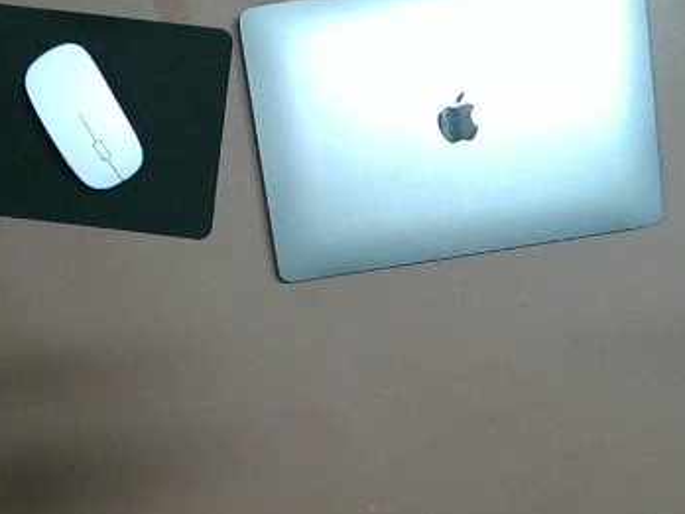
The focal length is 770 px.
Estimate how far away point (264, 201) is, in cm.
60.1
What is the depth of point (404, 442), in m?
0.627
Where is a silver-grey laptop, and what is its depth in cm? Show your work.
Location: (461, 113)
Opposite edges: (258, 146), (650, 83)
Apparent size = √((650 - 258)² + (146 - 83)²) = 397 px
Physical size ≈ 30.2 cm
Distance = focal length × physical size / apparent size = 770 × 30.2 / 397 = 58.6 cm
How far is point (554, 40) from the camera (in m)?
0.573
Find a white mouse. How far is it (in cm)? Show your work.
Location: (89, 128)
Opposite edges: (45, 52), (120, 182)
Apparent size = √((120 - 45)² + (182 - 52)²) = 150 px
Physical size ≈ 11.3 cm
Distance = focal length × physical size / apparent size = 770 × 11.3 / 150 = 58.0 cm
